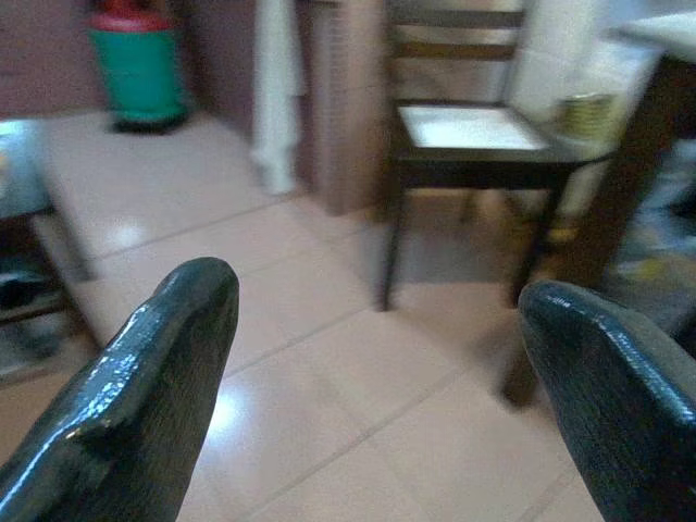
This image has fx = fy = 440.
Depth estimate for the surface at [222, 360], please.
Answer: 9.5 cm
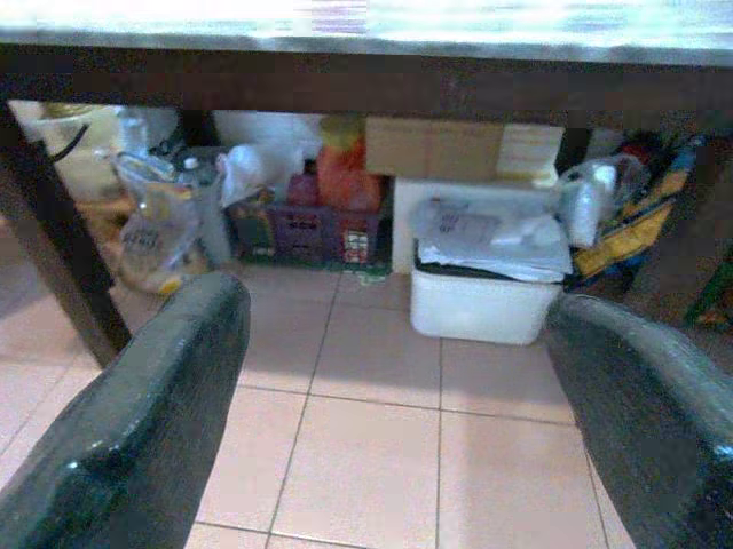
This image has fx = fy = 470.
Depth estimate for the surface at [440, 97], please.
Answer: 54.5 cm
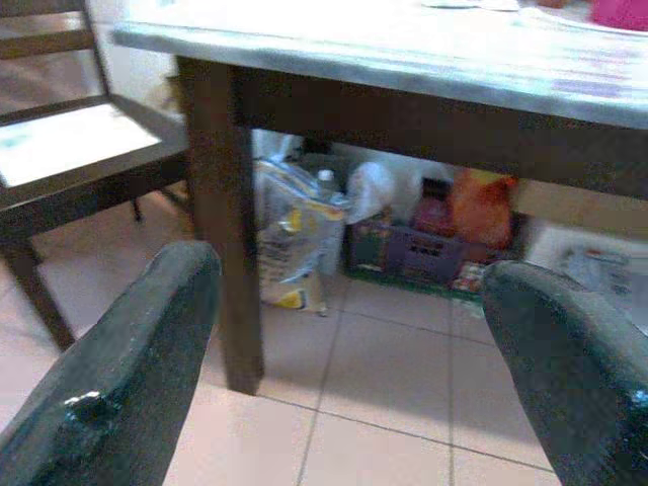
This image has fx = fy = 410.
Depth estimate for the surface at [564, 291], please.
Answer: 7.6 cm
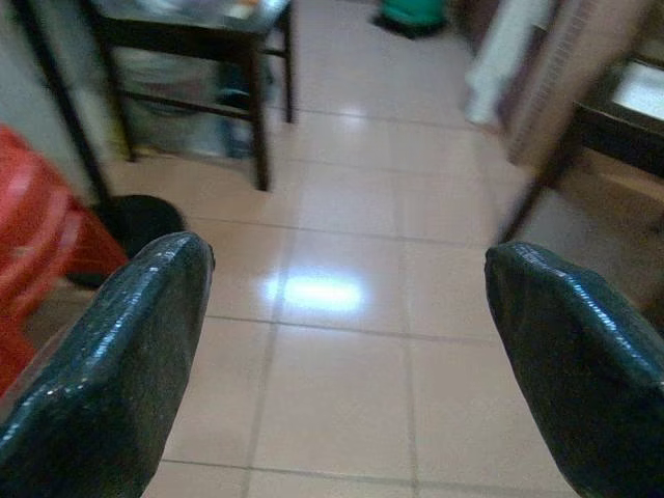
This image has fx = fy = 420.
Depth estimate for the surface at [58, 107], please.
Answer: 74.4 cm
